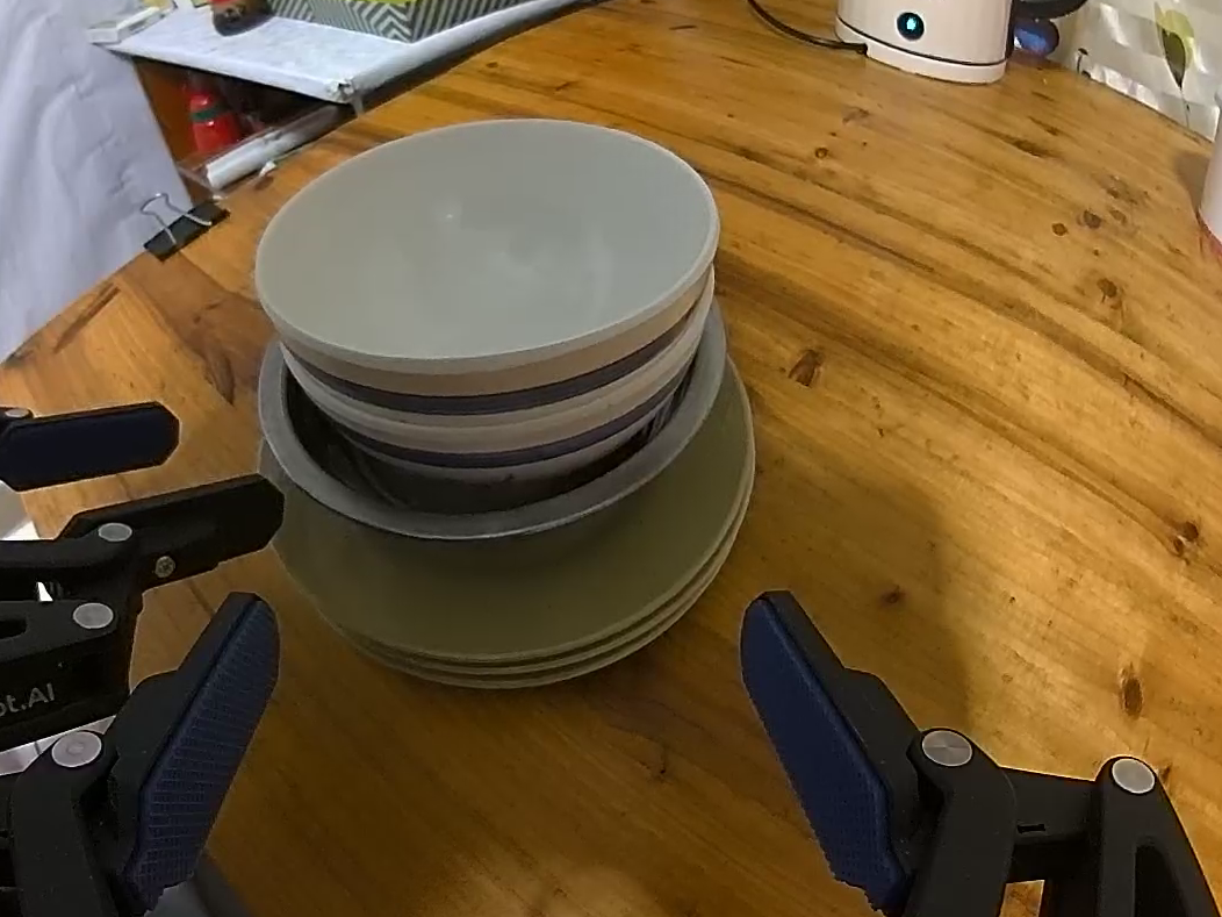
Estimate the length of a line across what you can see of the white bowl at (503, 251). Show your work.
Real span ≈ 10.4 cm
Edges: (257, 287), (718, 226)
Span in pixels = √((718 − 257)² + (287 − 226)²) = 465 px
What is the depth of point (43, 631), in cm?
8.9
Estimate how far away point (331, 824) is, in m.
0.168
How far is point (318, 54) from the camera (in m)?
0.567
